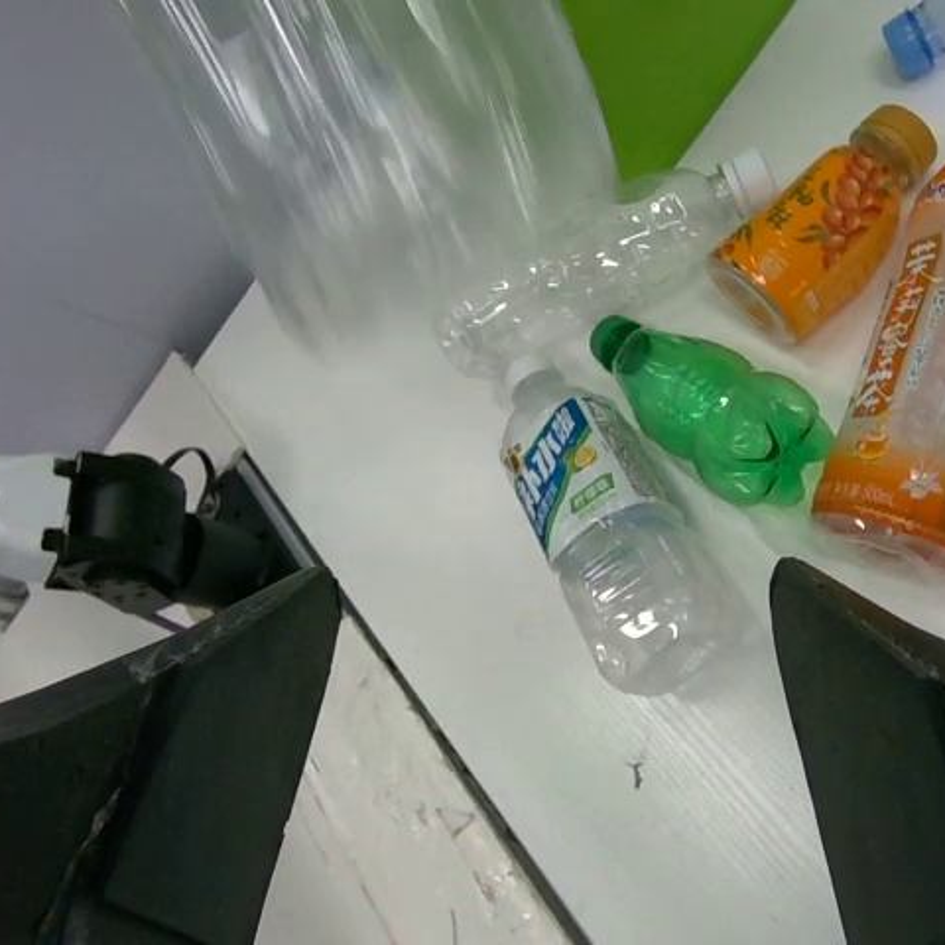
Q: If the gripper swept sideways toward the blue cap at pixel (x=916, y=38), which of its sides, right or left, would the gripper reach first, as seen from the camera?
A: left
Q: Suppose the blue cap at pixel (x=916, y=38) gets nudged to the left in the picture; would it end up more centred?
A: yes
